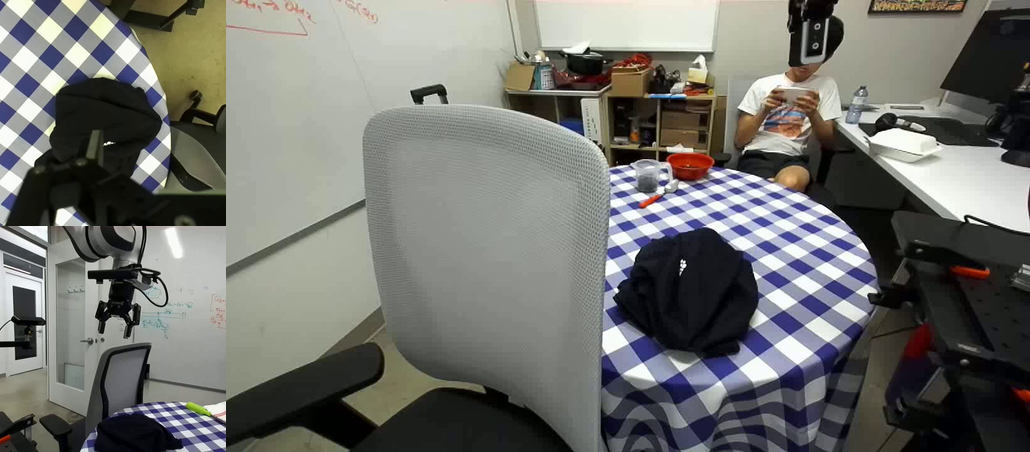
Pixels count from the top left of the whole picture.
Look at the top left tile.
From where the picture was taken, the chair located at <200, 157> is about sixty-two centimetres away.
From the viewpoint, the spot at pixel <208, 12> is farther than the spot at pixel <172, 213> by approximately one hundred twenty-seven centimetres.
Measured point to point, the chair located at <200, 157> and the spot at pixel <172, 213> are fifty-nine centimetres apart.
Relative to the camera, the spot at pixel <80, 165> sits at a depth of eleven centimetres.
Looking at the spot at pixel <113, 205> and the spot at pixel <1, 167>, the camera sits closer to the spot at pixel <113, 205>.
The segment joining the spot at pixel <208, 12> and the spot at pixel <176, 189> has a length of one hundred fifteen centimetres.
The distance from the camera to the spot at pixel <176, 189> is sixty-two centimetres.
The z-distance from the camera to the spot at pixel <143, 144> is fifty-six centimetres.
